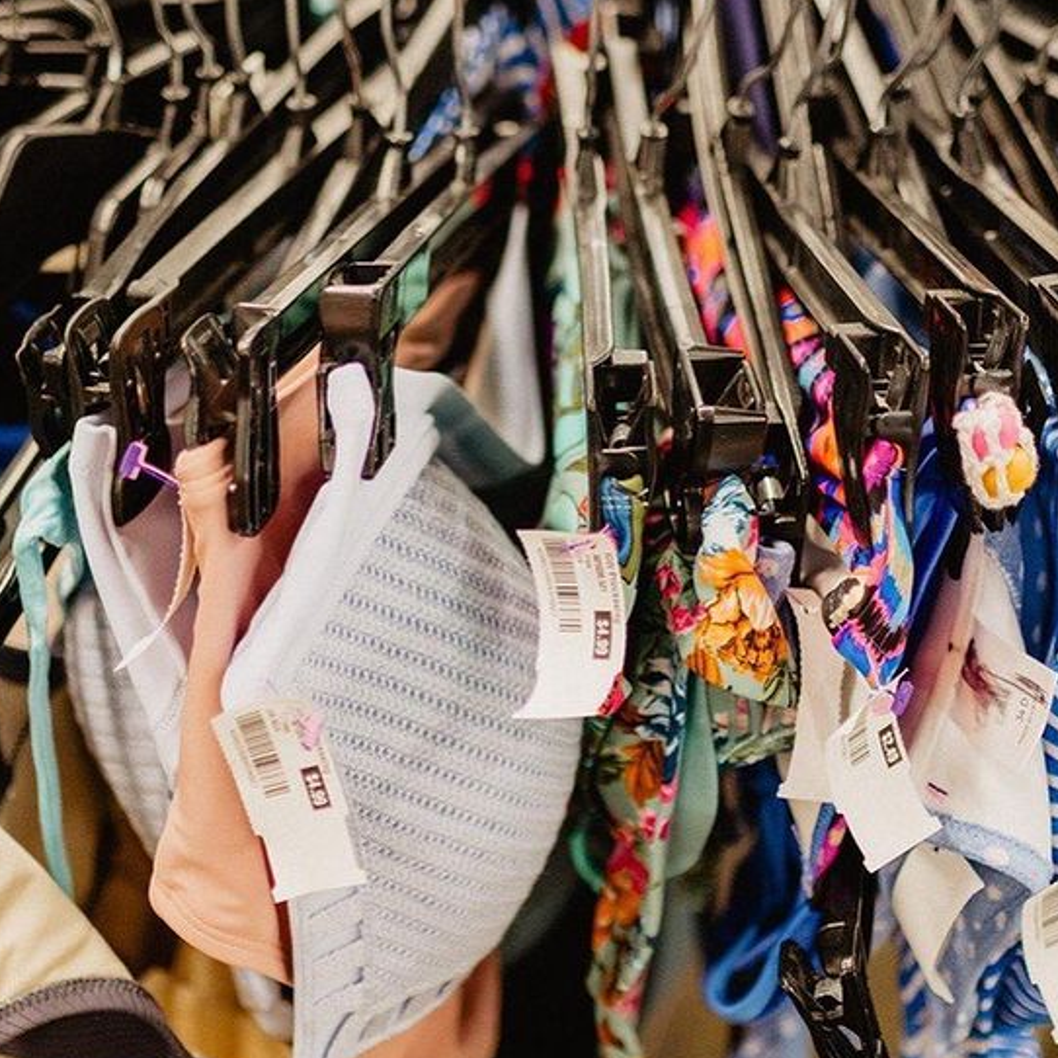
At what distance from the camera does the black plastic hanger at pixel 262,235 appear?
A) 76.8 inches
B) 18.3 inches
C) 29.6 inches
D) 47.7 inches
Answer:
C)
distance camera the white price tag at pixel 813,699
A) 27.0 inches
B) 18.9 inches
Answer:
A)
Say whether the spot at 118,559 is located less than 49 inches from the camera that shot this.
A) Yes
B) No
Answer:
A)
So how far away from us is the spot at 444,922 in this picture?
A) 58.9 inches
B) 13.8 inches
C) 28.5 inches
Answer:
C)
